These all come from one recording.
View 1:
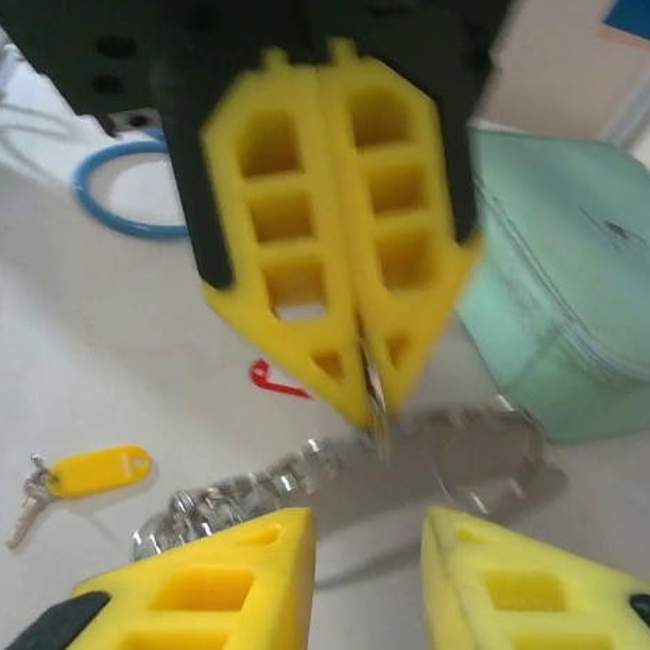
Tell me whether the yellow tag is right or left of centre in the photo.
Left.
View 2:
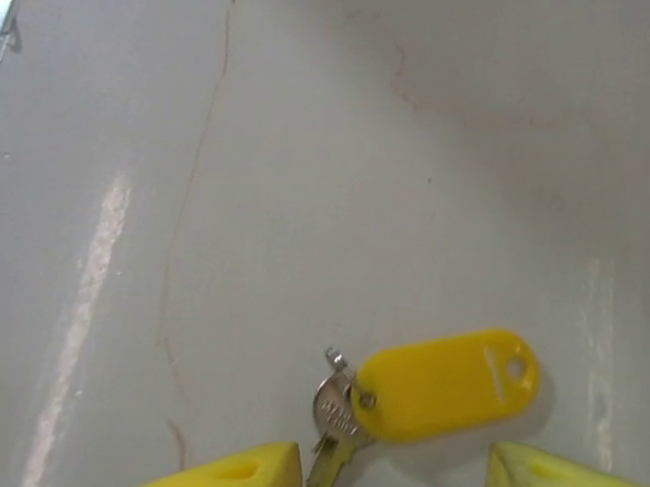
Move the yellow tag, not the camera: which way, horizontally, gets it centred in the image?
Left.
